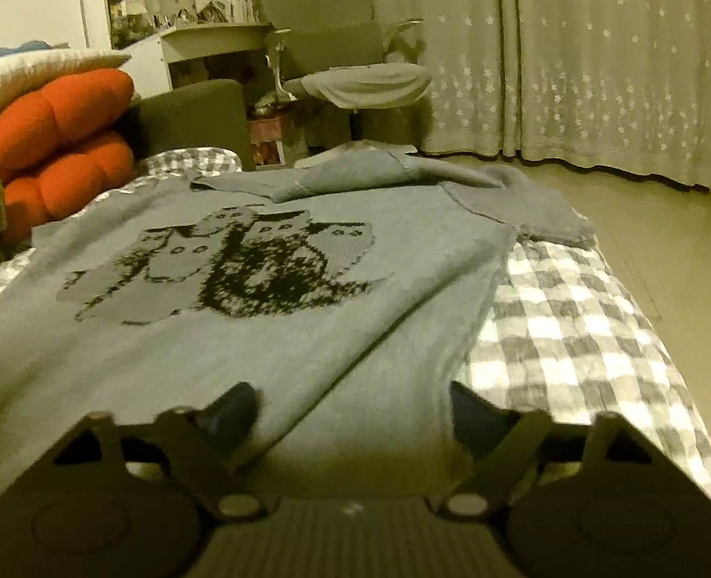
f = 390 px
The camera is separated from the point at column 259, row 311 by 21.4 cm.
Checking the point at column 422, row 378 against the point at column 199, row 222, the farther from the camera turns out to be the point at column 199, row 222.
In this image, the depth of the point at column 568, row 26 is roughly 120.2 cm.
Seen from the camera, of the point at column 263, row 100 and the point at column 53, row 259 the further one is the point at column 263, row 100.
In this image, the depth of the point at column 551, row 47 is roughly 129.0 cm.
